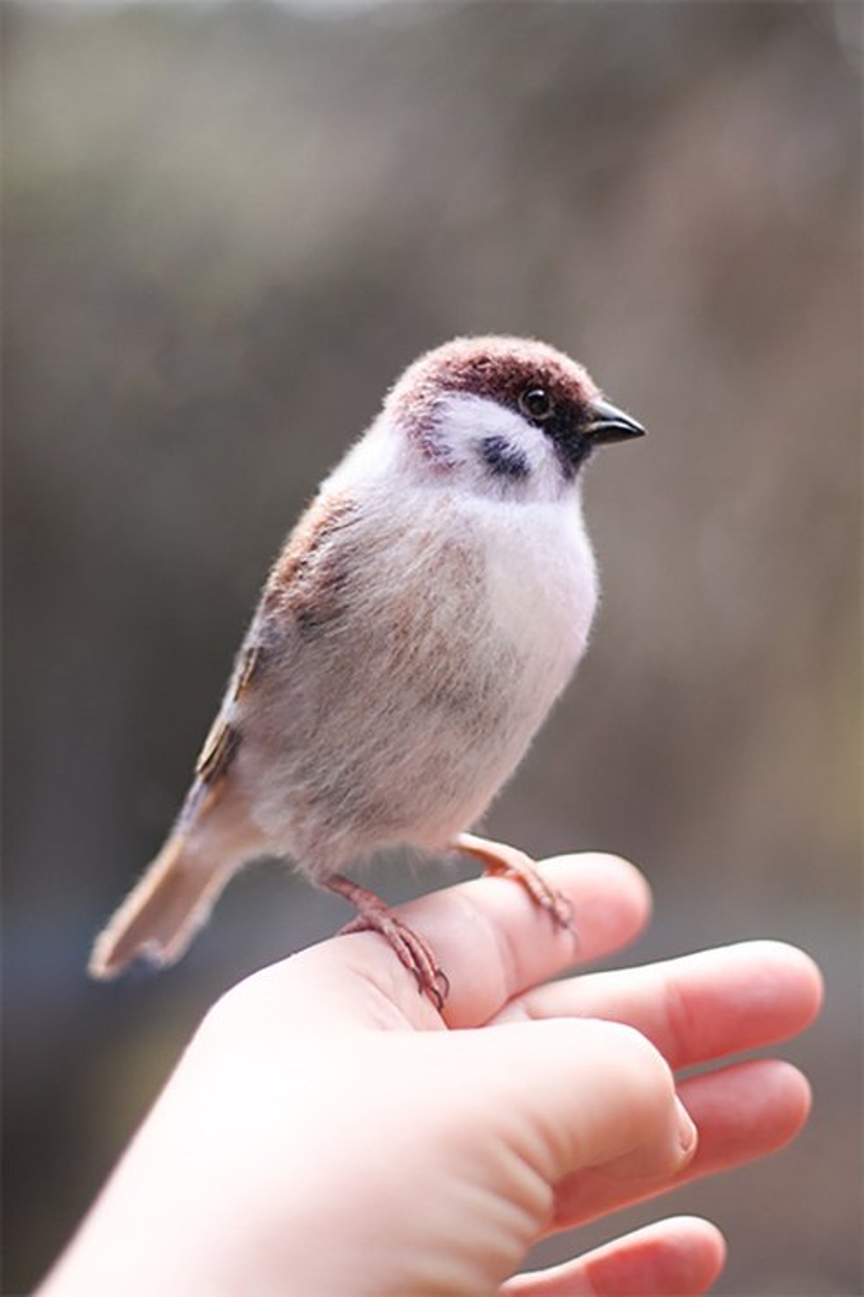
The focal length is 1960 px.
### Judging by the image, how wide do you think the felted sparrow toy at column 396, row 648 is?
about 0.049 m

